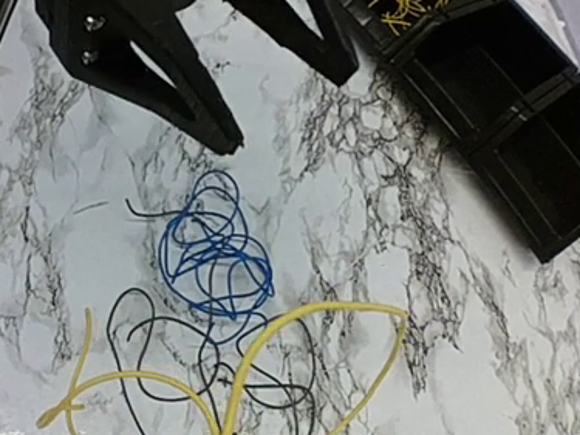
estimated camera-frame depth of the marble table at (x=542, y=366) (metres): 0.434
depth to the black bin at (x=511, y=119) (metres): 0.450
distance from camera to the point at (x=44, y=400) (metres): 0.325
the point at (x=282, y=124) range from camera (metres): 0.473
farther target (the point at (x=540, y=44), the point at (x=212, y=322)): point at (x=540, y=44)
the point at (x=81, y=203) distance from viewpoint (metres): 0.393
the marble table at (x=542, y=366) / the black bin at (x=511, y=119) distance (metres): 0.220
